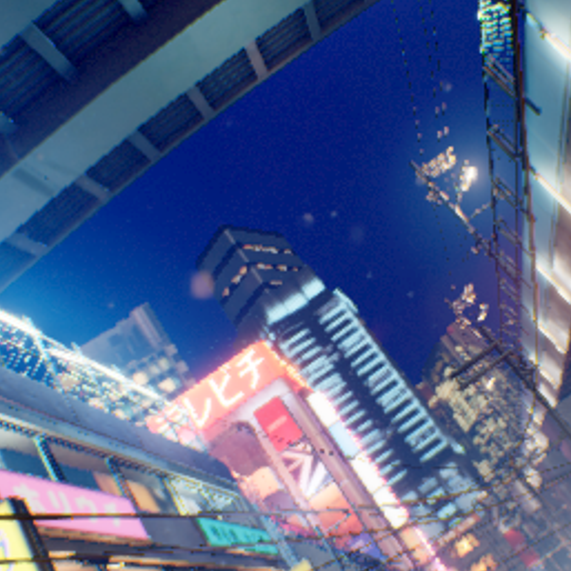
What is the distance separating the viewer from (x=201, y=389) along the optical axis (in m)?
63.6

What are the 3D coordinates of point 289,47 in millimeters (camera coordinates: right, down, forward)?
(350, -9390, 29669)

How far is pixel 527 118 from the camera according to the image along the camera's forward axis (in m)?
16.4

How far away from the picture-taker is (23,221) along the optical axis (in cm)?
2651

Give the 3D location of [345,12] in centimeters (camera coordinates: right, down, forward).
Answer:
(259, -1084, 2964)

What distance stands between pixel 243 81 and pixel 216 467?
1547cm

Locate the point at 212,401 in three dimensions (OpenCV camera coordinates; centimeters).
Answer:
(-619, 1050, 6283)

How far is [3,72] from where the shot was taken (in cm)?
2393

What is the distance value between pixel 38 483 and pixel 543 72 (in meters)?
12.4

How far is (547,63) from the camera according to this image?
14011mm

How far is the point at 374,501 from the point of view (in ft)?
184

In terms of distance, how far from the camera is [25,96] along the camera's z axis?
24.9 metres

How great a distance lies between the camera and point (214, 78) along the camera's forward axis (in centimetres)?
2872

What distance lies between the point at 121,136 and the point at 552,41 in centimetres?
1655

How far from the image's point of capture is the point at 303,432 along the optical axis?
5895cm

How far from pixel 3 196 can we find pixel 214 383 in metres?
40.0
